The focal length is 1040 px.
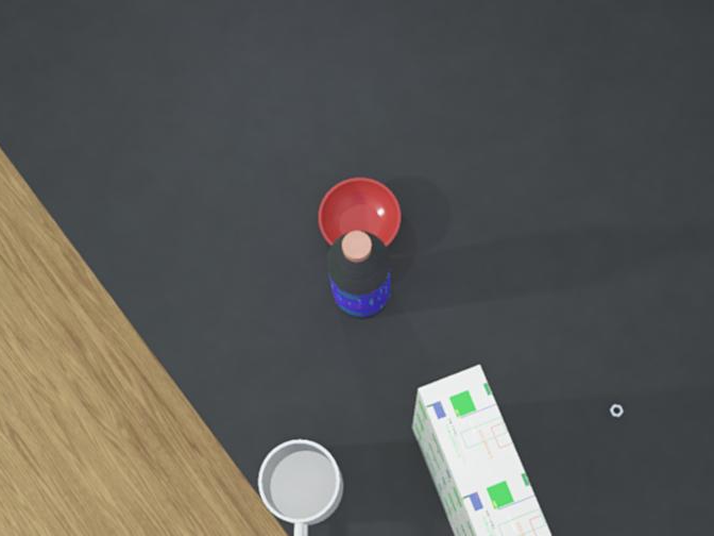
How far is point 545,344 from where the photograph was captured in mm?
1240

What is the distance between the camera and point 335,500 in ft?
3.686

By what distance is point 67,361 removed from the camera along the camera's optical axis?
2139 millimetres

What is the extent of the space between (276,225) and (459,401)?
1.433 feet

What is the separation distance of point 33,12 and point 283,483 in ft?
2.302

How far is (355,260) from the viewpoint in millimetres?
1078

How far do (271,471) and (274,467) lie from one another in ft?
0.033

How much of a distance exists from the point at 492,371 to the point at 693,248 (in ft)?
0.955

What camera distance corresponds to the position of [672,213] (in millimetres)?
1279

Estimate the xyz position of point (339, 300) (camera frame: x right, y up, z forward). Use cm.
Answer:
(-2.0, -3.8, 120.7)

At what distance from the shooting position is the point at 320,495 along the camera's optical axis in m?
1.197

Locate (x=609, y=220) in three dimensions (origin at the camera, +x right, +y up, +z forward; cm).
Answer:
(31.0, 5.8, 127.9)

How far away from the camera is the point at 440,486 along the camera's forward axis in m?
1.123

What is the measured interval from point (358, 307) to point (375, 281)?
0.280 ft

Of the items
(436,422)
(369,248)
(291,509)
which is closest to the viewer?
(436,422)

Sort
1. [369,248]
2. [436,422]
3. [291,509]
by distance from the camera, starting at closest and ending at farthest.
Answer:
[436,422]
[369,248]
[291,509]

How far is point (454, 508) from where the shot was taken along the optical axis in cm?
104.9

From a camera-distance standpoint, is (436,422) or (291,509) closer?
(436,422)

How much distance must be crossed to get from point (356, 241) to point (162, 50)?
459mm

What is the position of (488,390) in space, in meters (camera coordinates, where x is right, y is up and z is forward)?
(0.118, -0.111, 0.940)

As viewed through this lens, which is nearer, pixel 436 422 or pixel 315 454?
pixel 436 422

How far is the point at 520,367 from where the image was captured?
1234 millimetres
